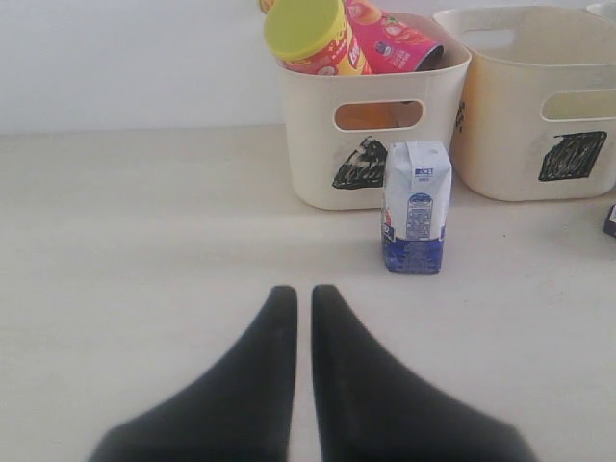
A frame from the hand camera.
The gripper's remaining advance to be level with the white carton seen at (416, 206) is 23.7cm.
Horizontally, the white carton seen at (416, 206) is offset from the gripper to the right.
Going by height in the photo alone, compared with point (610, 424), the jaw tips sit higher.
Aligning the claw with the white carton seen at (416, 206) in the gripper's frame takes 8.2cm to the right and 5.2cm down.
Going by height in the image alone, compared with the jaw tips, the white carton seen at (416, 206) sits higher.
